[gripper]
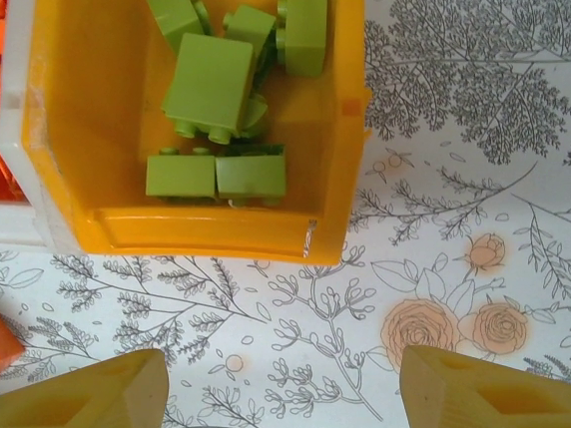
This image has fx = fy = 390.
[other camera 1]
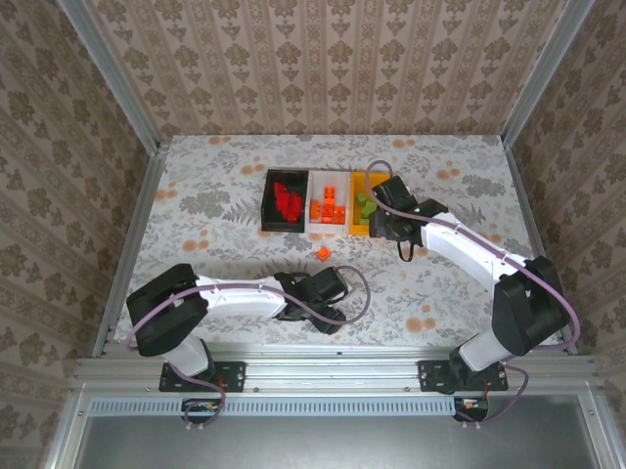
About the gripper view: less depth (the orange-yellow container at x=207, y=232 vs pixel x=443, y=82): The orange-yellow container at x=207, y=232.
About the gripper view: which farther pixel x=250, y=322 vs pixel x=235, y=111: Pixel x=250, y=322.
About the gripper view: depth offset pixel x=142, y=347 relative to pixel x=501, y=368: 0.129 meters.
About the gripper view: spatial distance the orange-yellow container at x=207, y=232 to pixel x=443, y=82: 0.151 meters.
